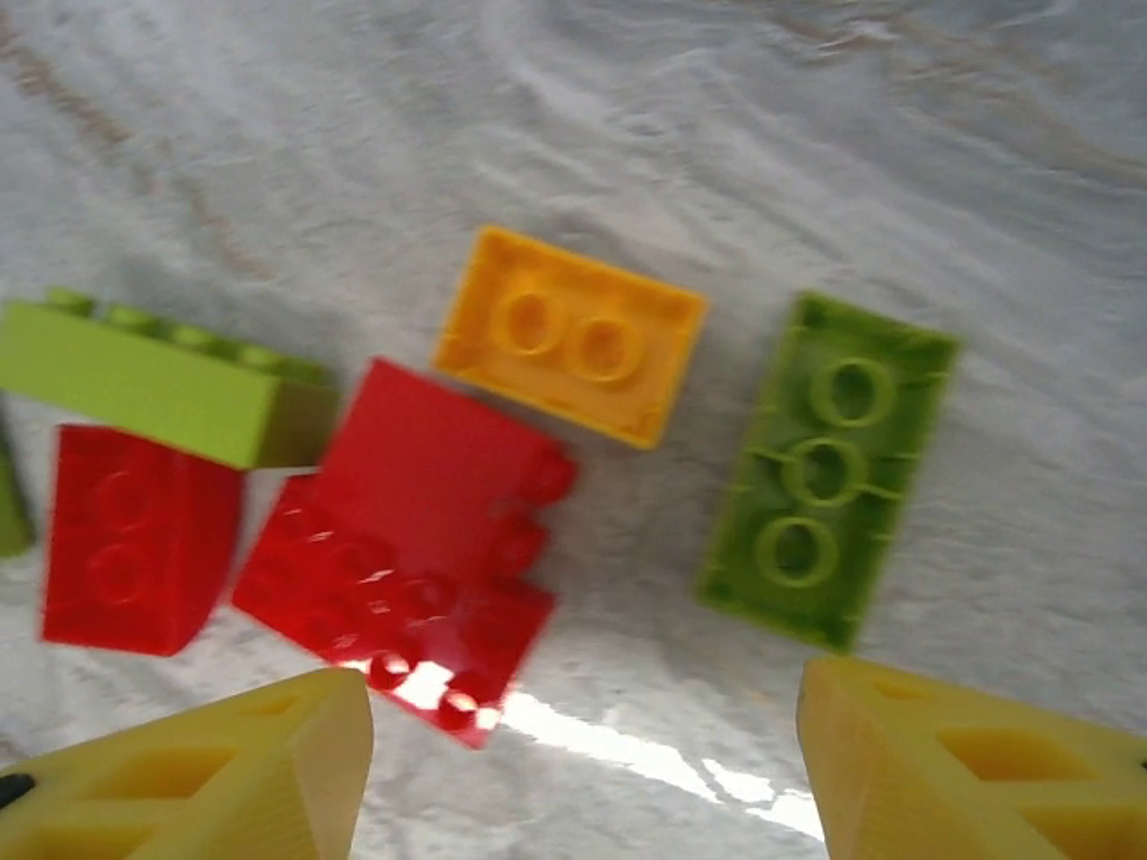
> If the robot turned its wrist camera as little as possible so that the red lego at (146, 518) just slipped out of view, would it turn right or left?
right
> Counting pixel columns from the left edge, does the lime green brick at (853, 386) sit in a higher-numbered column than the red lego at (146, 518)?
yes
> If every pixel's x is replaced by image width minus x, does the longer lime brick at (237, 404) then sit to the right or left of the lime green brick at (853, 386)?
right
